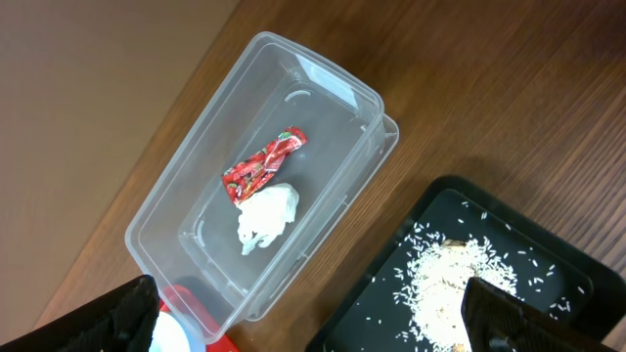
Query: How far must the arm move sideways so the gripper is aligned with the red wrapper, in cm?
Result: left 6.7 cm
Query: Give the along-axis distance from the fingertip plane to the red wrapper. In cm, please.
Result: 32.5 cm
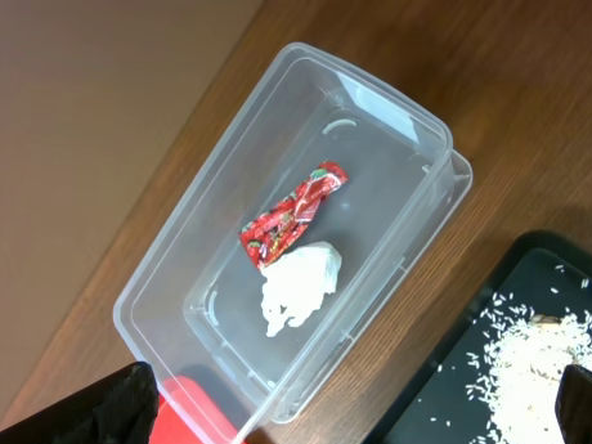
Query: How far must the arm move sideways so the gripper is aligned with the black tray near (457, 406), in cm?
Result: right 8.7 cm
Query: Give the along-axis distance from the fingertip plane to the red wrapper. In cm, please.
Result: 33.0 cm
